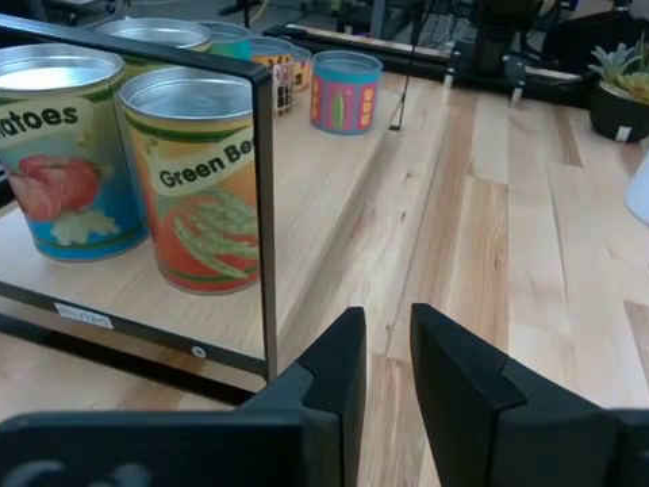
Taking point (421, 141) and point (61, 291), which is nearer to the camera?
point (61, 291)

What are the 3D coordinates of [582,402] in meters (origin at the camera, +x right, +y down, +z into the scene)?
(0.036, 0.022, 0.059)

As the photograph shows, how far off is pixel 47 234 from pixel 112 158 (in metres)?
0.058

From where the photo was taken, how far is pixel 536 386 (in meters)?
0.063

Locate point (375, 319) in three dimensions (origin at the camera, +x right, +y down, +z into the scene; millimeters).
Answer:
(34, 51, 291)

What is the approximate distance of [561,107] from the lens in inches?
25.66

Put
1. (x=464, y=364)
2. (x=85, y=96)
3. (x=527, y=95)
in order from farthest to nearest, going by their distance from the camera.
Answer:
(x=527, y=95), (x=85, y=96), (x=464, y=364)

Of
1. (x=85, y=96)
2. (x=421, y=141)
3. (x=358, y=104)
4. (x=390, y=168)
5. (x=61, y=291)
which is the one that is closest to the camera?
(x=85, y=96)

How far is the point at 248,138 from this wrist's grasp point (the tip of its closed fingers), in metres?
0.119

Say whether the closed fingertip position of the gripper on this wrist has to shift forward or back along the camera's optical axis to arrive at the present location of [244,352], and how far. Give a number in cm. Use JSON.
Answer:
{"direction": "forward", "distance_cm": 10.4}

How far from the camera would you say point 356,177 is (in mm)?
350

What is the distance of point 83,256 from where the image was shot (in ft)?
0.821

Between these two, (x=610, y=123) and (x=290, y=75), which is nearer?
(x=290, y=75)

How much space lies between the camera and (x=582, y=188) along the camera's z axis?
455 millimetres

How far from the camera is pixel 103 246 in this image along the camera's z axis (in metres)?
0.251

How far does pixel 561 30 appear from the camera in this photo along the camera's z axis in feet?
6.838

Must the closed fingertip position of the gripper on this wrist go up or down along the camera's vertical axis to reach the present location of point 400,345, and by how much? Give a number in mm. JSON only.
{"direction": "down", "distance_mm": 45}

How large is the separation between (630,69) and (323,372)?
684mm

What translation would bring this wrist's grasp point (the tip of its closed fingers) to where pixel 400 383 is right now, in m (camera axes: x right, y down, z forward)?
(0.029, 0.062, 0.145)

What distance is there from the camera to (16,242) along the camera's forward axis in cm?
26.1

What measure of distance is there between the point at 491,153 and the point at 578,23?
2.052 meters

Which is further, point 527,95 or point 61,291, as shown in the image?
point 527,95

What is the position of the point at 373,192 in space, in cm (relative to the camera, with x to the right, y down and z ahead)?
(4.7, -4.8, 41.6)

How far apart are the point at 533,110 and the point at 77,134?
62.0cm

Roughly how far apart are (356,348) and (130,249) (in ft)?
0.715

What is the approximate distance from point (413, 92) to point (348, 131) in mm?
293

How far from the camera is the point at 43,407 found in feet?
0.761
